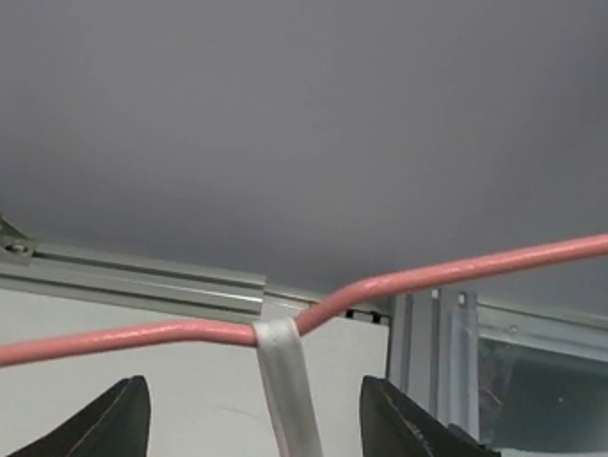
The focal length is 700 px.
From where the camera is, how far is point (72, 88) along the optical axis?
25.65 inches

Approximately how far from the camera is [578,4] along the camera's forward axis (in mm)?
551

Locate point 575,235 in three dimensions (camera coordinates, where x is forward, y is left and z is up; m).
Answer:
(0.707, -0.266, -0.009)

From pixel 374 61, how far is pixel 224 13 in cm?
12.8

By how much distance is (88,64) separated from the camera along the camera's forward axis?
2.078ft

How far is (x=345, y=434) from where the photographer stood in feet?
2.122

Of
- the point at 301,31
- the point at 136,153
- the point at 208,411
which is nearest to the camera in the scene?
the point at 301,31

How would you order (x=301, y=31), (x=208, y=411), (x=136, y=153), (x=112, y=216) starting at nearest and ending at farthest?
1. (x=301, y=31)
2. (x=208, y=411)
3. (x=136, y=153)
4. (x=112, y=216)

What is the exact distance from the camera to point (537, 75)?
0.594 m

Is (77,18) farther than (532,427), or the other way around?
(532,427)

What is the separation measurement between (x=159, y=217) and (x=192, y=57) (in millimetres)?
201

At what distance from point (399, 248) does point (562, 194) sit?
167 mm

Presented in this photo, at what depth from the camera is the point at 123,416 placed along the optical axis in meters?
0.117

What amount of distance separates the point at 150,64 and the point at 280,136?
133mm

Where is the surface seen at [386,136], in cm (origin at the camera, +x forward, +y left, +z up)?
(65.2, -7.4, 8.2)

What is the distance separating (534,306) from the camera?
782 mm

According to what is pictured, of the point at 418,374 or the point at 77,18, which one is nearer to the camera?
the point at 77,18

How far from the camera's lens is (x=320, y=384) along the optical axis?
684 millimetres

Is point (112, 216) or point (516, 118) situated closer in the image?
point (516, 118)

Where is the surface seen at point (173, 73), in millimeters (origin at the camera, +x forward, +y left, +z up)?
(630, 116, 135)

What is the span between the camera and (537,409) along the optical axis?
690 millimetres

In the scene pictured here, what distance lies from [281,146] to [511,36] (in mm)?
220

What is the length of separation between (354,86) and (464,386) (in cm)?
31.4
